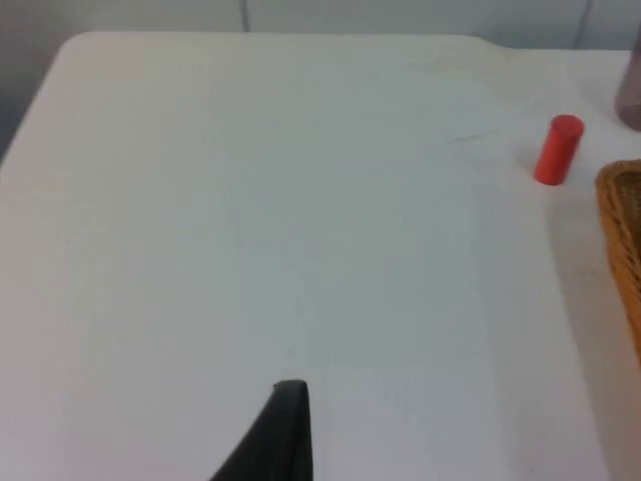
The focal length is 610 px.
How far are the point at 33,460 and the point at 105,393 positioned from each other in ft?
0.199

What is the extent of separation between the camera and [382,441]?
41.6 cm

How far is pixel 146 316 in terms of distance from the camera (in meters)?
0.484

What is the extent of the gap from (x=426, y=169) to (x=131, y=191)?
0.284 metres

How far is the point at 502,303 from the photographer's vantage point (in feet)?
1.624

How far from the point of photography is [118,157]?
615 millimetres

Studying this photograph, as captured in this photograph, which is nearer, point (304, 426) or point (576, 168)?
point (304, 426)

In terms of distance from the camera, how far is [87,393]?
440mm

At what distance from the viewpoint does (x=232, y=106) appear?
2.217 ft

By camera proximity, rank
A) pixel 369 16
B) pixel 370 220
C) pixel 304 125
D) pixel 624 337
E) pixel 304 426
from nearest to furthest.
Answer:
pixel 304 426 → pixel 624 337 → pixel 370 220 → pixel 304 125 → pixel 369 16

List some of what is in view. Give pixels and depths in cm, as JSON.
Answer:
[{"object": "red cylinder", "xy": [558, 149], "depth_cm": 56.0}]

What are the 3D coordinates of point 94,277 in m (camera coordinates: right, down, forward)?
(-0.190, 0.021, 0.511)

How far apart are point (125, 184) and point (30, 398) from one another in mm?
225

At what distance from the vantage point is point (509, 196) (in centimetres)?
57.9

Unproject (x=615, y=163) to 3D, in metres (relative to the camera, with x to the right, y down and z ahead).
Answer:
(0.246, -0.074, 0.525)

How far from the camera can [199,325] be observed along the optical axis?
0.479m

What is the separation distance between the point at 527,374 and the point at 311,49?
0.484 meters

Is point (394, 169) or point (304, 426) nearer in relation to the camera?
point (304, 426)
